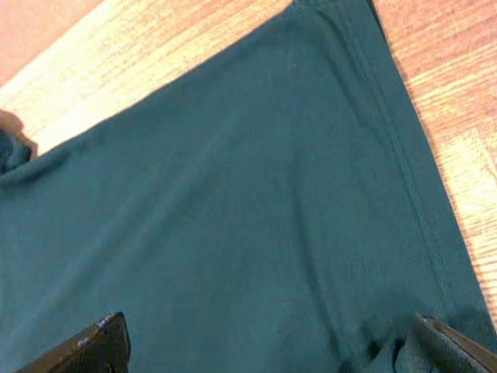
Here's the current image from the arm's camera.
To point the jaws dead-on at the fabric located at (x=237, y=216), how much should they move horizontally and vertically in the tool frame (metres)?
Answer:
Left 0.029 metres / down 0.046 metres.
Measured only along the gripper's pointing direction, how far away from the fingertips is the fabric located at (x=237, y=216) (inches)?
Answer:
6.1 inches.
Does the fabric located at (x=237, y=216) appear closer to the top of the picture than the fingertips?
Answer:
Yes.
